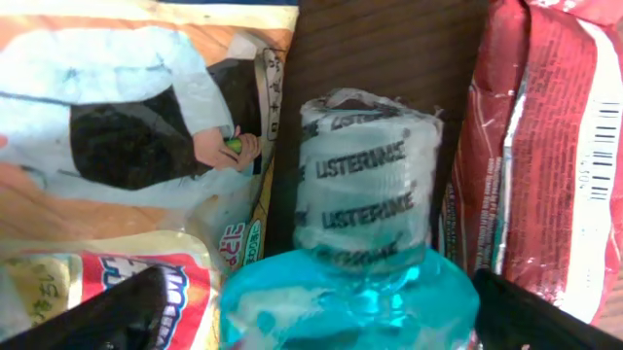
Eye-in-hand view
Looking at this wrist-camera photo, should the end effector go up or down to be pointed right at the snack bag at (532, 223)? up
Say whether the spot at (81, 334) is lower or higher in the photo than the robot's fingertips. lower
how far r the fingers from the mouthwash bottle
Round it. 2 centimetres
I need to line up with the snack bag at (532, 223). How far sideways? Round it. 7 centimetres to the right
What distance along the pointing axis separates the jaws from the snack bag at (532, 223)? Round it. 1 centimetre
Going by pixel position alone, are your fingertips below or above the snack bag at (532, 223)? below
